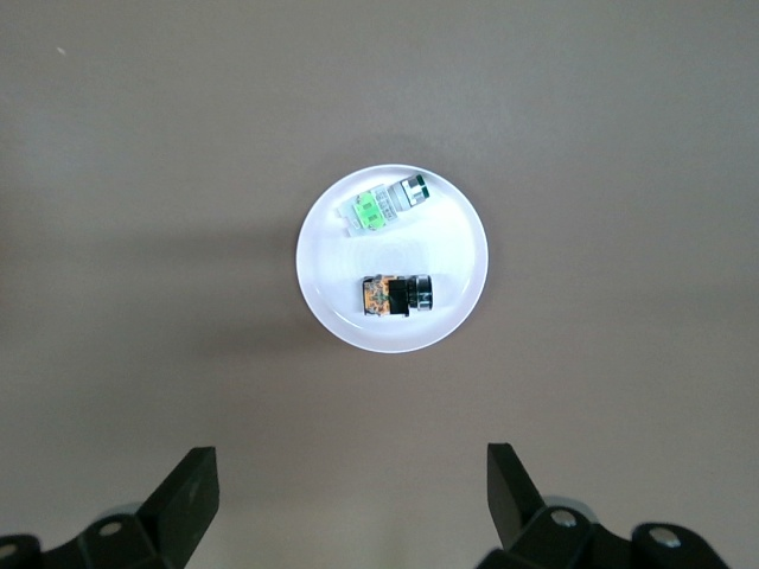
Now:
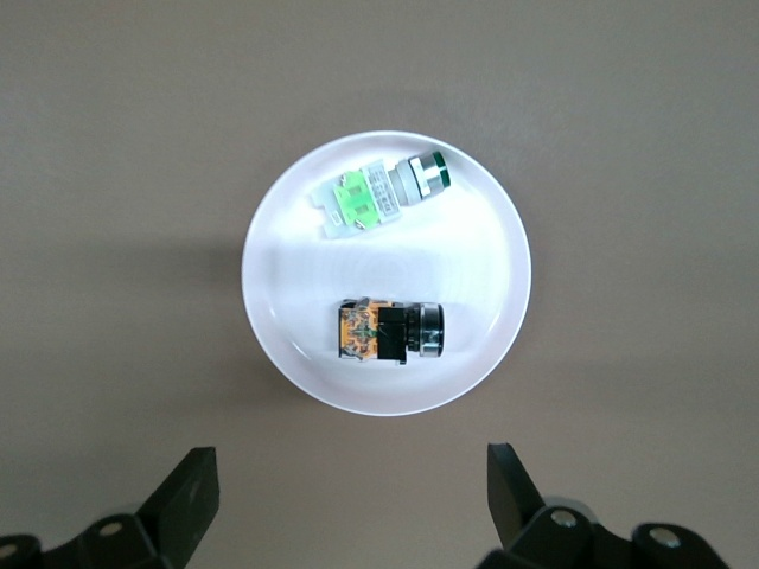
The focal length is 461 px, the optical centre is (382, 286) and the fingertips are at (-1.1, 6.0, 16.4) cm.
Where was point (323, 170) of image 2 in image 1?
[344, 191]
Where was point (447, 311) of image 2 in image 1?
[434, 279]
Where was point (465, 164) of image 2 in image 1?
[439, 181]
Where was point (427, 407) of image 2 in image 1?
[425, 344]
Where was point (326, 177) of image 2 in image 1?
[347, 196]
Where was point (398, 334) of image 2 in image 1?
[402, 297]
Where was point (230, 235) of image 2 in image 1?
[284, 239]
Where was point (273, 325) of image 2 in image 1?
[318, 297]
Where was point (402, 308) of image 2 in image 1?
[404, 280]
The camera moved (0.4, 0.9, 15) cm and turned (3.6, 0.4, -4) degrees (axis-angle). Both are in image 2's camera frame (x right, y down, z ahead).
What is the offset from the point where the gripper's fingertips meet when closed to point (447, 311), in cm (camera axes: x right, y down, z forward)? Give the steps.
Match in image 1: (434, 279)
Lens distortion: small
Without the rotation = (434, 279) rotated by (-3.6, -0.4, 4) degrees = (430, 311)
Disparity in x = 430 - 447 = -17 px
Pixels from centre = 430 - 382 = 48 px
Depth = (focal length · move right - pixels from centre · move ahead) / disparity = (461 · 0.4 - 48 · 15) / (-17) = (184.4 - 720) / (-17) = -535.6 / (-17) = 31.5 cm
Right of the camera = (x - centre x) · depth / focal length = (447 - 382) · 31.5 / 461 = 4.4 cm
Down from the camera = (y - centre y) · depth / focal length = (311 - 286) · 31.5 / 461 = 1.7 cm
Offset = (right, down, depth) - fingertips = (4.4, 1.7, 31.5) - (-1.1, 6.0, 16.4) = (5.5, -4.3, 15.1) cm
Between the fingers? no
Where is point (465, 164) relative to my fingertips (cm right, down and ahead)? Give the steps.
Match in image 1: (439, 181)
Lens distortion: small
Without the rotation = (439, 181) rotated by (-3.6, -0.4, 4) degrees = (441, 215)
Disparity in y = 215 - 164 = 51 px
Pixels from centre = 215 - 286 = -71 px
Depth = (focal length · move down - pixels from centre · move ahead) / disparity = (461 · 0.9 - (-71) · 15) / 51 = (414.9 - (-1065)) / 51 = 1479.9 / 51 = 29.0 cm
Right of the camera = (x - centre x) · depth / focal length = (465 - 382) · 29.0 / 461 = 5.2 cm
Down from the camera = (y - centre y) · depth / focal length = (164 - 286) · 29.0 / 461 = -7.7 cm
Offset = (right, down, depth) - fingertips = (5.2, -7.7, 29.0) - (-1.1, 6.0, 16.4) = (6.3, -13.7, 12.6) cm
Between the fingers? no
